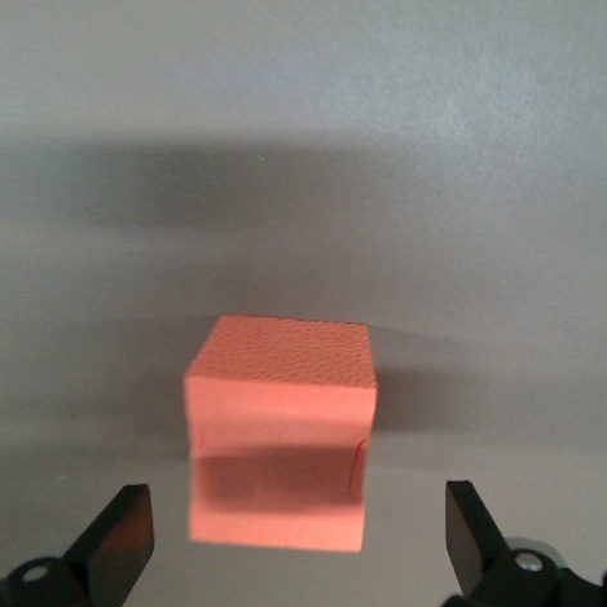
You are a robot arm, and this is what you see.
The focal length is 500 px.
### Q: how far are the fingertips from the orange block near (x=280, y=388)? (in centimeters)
around 3.6 cm

